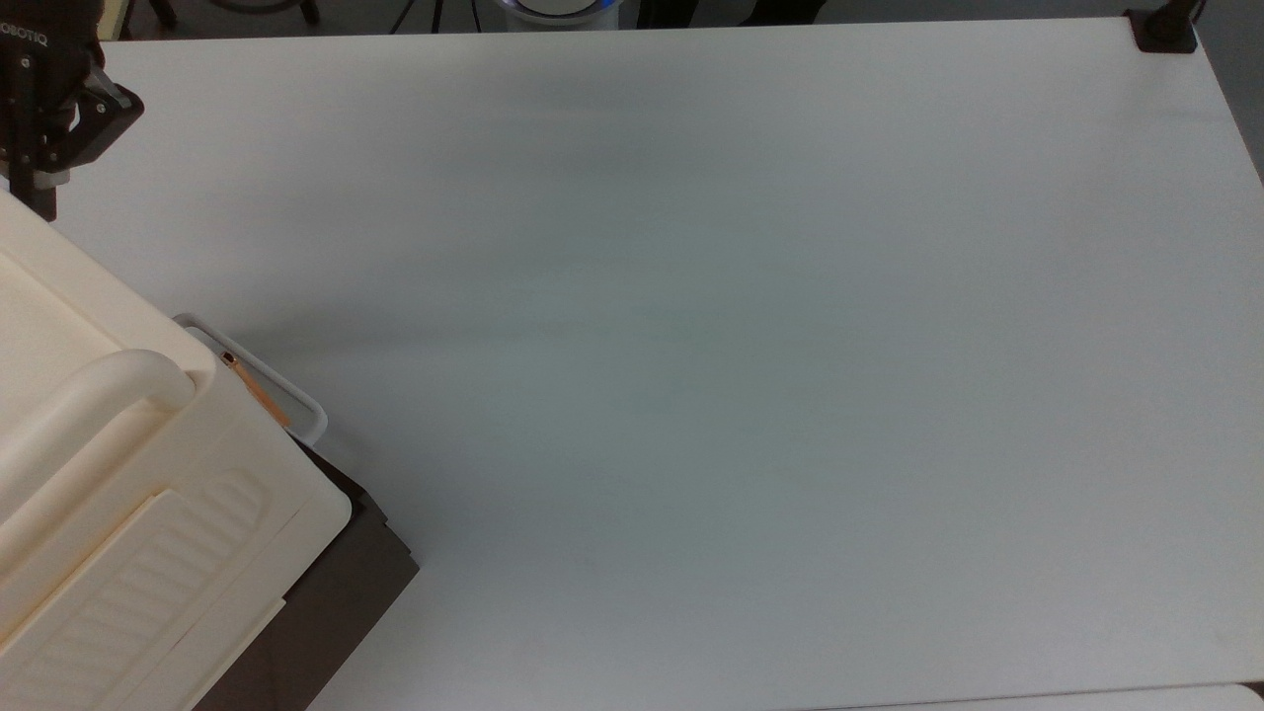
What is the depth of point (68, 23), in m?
0.47
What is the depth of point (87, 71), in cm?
49.0
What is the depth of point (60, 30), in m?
0.48
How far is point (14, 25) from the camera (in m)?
0.48
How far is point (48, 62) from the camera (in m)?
0.49
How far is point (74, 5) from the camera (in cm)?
47.4
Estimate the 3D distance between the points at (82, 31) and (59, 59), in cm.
2.0
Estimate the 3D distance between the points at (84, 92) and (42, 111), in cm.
2.4
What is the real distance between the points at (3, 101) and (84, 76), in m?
0.06
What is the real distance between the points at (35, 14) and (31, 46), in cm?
3.0
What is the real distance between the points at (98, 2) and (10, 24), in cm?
4.6
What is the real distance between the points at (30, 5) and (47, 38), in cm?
2.5
